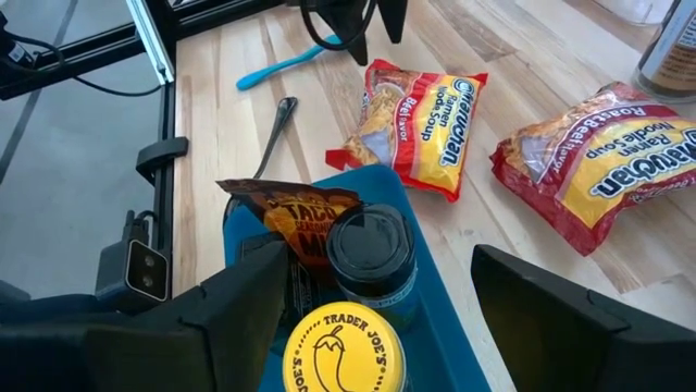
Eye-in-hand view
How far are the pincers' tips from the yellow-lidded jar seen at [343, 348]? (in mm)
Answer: 54 millimetres
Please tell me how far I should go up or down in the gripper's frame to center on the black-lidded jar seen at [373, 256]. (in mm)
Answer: 29 millimetres down
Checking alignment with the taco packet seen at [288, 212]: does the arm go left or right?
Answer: left
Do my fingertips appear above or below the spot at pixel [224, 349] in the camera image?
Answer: above
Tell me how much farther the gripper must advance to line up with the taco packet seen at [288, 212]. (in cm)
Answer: 9.8 centimetres
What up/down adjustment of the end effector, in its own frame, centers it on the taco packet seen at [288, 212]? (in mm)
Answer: 27 millimetres down
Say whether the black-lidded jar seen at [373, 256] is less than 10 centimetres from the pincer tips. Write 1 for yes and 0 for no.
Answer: 1
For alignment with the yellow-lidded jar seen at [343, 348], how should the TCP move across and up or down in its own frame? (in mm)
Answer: 13 millimetres left, 50 millimetres down
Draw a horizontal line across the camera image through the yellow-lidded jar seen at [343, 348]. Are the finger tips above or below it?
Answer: above
